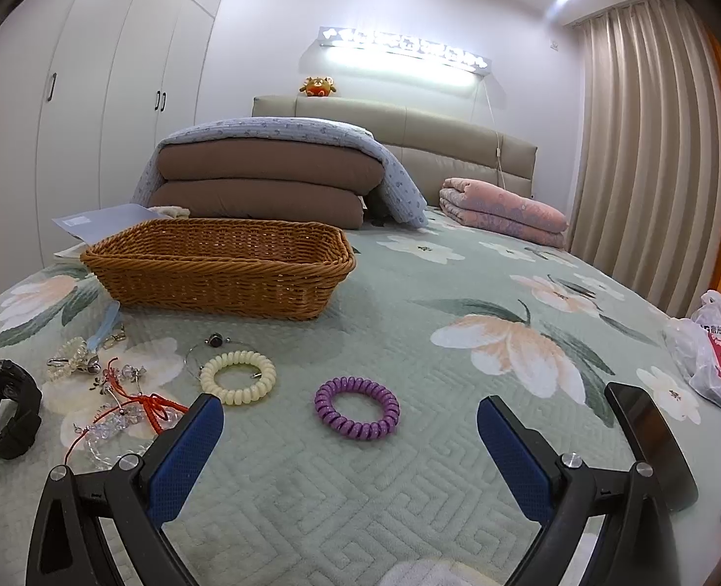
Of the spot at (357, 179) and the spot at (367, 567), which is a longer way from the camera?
the spot at (357, 179)
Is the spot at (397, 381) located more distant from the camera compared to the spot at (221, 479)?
yep
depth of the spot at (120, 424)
approx. 12.7 cm
